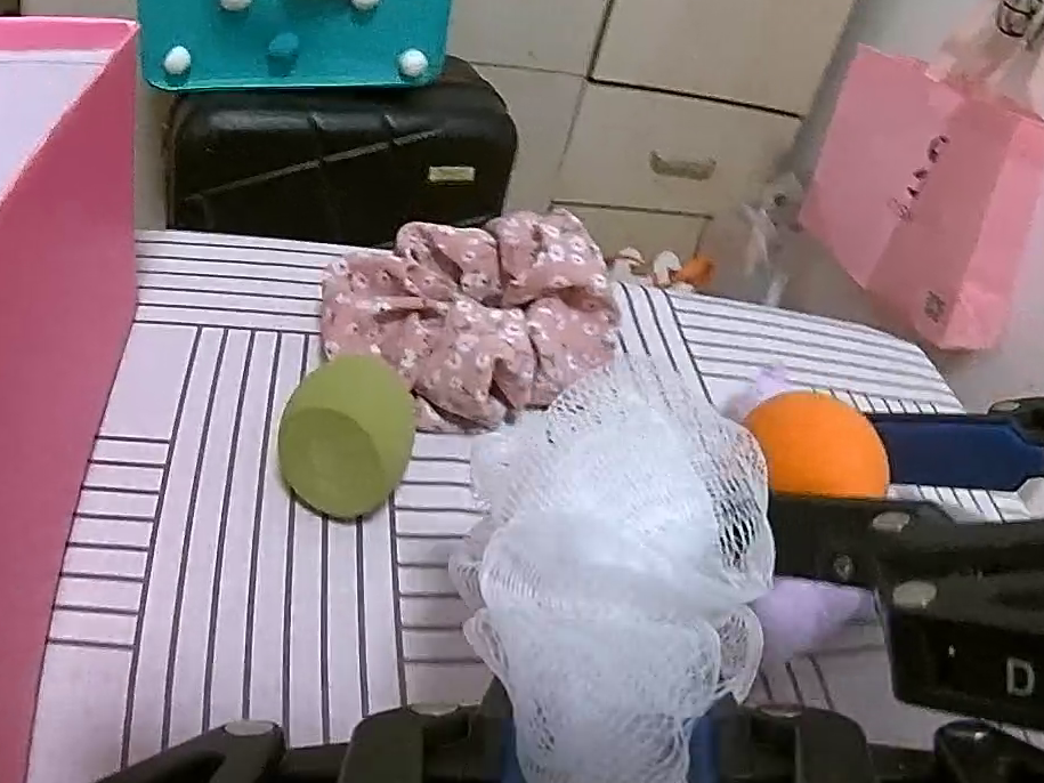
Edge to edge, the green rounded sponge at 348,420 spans 3.9 cm.
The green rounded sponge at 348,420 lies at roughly 22.6 cm from the camera.
